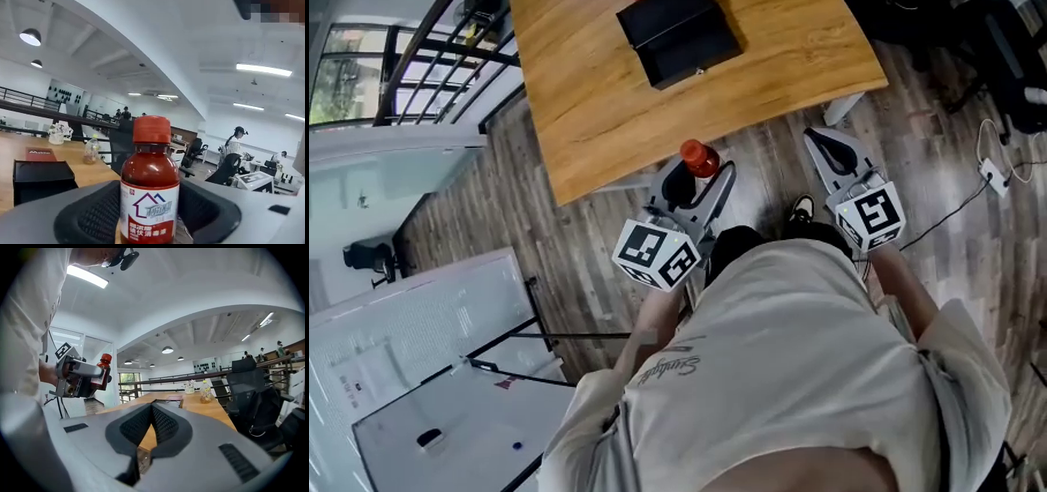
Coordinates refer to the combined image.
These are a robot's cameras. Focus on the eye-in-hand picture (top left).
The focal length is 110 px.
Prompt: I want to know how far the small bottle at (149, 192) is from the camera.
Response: Somewhere near 0.08m.

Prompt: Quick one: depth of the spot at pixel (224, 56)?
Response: About 2.69m.

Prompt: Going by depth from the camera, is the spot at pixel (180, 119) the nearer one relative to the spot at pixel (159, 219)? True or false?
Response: False.

